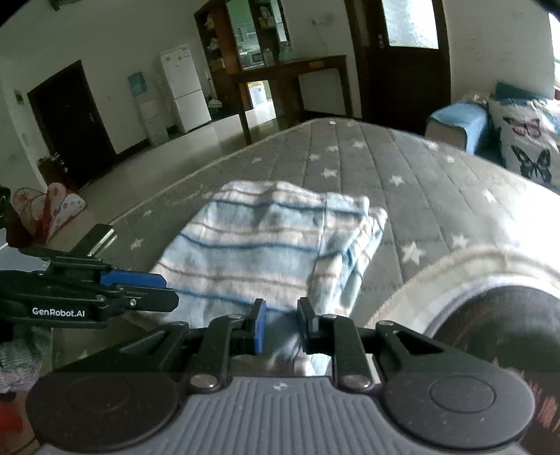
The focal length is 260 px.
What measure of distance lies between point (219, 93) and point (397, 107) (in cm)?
322.0

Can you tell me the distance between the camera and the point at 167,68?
9.691 feet

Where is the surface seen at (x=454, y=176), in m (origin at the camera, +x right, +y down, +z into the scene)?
(0.257, -0.097, 0.310)

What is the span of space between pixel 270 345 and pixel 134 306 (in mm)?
99

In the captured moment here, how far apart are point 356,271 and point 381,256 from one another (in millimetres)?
42

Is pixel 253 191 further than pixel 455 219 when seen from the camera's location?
Yes

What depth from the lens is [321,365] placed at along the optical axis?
15.2 centimetres

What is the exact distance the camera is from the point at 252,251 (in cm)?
23.3

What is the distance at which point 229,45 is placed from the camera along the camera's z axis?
3.258 m

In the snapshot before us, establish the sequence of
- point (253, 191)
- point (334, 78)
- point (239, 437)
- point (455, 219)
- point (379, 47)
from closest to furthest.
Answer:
point (239, 437)
point (455, 219)
point (253, 191)
point (379, 47)
point (334, 78)

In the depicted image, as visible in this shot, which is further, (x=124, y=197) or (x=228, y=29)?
(x=228, y=29)

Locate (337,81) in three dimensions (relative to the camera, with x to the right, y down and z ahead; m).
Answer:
(0.541, -1.485, 2.034)

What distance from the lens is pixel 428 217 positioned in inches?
10.26

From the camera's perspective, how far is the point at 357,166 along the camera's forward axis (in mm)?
375

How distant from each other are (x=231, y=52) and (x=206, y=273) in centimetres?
445.4

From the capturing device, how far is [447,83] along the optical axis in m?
1.262

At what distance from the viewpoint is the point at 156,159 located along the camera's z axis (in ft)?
10.219

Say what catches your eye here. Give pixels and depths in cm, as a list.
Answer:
- mattress (403,168): 34.7 cm
